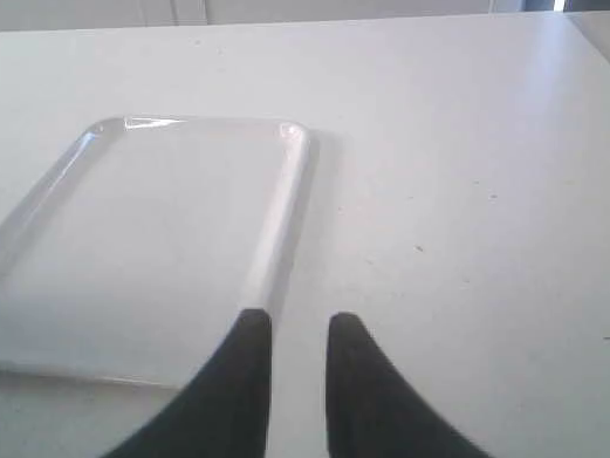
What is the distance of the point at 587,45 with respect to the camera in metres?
0.61

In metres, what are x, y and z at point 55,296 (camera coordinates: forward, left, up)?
(0.359, 0.154, -0.042)

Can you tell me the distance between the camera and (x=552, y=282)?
1.115 feet

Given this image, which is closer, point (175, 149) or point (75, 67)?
point (175, 149)

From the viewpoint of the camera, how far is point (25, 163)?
0.49 meters

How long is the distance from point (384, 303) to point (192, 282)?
119mm

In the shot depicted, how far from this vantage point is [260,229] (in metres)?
0.40

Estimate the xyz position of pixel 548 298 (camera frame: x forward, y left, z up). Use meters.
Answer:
(0.331, -0.137, -0.039)

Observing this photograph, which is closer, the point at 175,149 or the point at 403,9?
the point at 175,149

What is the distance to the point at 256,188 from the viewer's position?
43.7cm

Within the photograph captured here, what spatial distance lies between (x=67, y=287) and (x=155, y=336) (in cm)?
7.7

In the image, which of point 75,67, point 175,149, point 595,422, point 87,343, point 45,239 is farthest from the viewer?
point 75,67

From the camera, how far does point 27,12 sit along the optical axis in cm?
78.3

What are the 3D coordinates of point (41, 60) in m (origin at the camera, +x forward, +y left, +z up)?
(0.677, 0.312, 0.200)

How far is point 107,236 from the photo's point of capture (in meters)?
0.40

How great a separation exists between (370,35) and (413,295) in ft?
1.40

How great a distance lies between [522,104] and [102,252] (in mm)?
373

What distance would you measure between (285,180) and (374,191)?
0.229 feet

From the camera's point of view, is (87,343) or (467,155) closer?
(87,343)

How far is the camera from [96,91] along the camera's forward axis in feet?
1.95

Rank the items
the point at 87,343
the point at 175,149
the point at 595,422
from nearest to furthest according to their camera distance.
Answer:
the point at 595,422
the point at 87,343
the point at 175,149

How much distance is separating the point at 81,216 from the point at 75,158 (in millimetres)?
90

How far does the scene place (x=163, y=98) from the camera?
0.57 metres
